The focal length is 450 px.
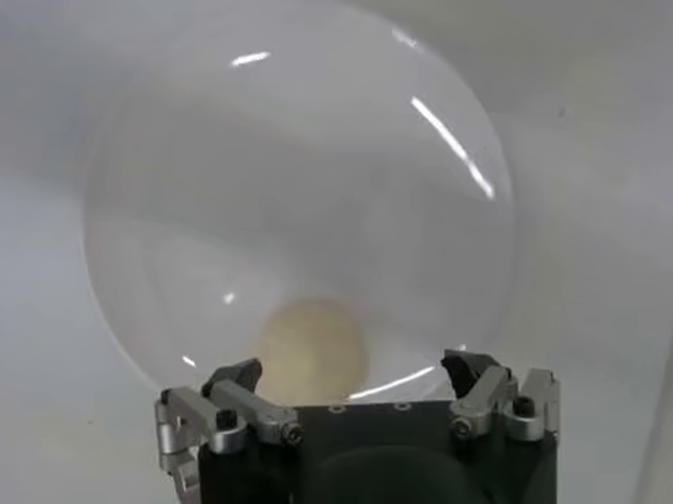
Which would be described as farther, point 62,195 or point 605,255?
point 605,255

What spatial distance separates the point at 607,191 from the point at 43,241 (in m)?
0.46

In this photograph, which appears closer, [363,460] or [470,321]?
[363,460]

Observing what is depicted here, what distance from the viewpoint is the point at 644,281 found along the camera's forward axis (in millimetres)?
394

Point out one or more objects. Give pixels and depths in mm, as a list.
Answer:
- white plate (189, 192): 338 mm

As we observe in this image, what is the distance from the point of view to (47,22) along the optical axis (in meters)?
0.33

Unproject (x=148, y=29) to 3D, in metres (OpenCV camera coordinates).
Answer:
(-0.141, -0.167, 0.338)

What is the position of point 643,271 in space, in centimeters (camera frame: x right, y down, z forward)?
(26.8, 1.7, 39.4)

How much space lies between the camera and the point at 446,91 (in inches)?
14.23

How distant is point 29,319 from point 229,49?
24.8cm

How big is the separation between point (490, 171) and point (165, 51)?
0.881ft

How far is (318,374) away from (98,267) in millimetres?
183

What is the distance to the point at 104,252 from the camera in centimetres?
32.9

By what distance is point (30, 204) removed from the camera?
325mm

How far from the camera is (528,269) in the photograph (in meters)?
0.38

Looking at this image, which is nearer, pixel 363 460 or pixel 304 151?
pixel 363 460

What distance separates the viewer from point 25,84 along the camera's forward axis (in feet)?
1.06

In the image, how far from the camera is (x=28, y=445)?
1.067 feet
